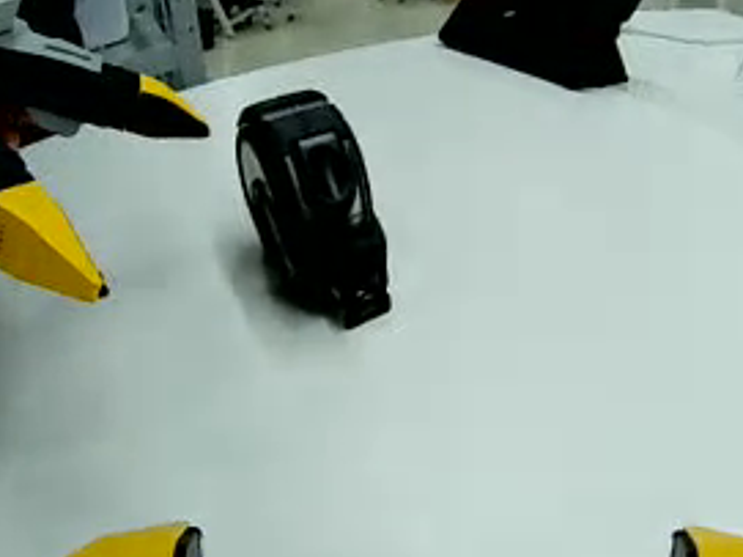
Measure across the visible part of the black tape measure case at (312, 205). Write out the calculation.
Physical size ≈ 10.9 cm
Endpoints: (277, 99), (353, 326)
Size in the image = √((353 − 277)² + (326 − 99)²) = 239 px
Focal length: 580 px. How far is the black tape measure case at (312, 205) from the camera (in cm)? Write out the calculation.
Distance from the camera = focal length × physical size / size in the image = 580 × 10.9 / 239 = 26.5 cm
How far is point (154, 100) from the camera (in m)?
0.259
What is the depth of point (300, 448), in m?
0.201
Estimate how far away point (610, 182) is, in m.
0.356
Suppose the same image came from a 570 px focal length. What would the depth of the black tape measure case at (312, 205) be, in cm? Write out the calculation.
Distance from the camera = focal length × physical size / size in the image = 570 × 10.9 / 239 = 26.0 cm
